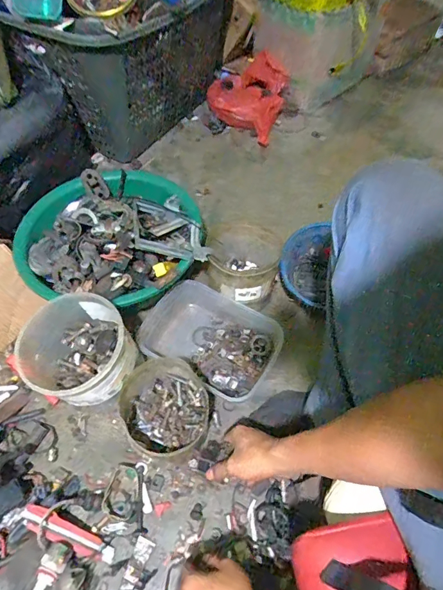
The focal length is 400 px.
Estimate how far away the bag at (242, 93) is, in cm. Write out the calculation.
Opposite edges: (270, 53), (226, 125)
Physical span: about 24.6 cm
Span in the image = sqrt((270 - 226)^2 + (125 - 53)^2) = 84 px
Distance from the camera = focal length * physical span / span in the image = 400 * 24.6 / 84 = 117.1 cm
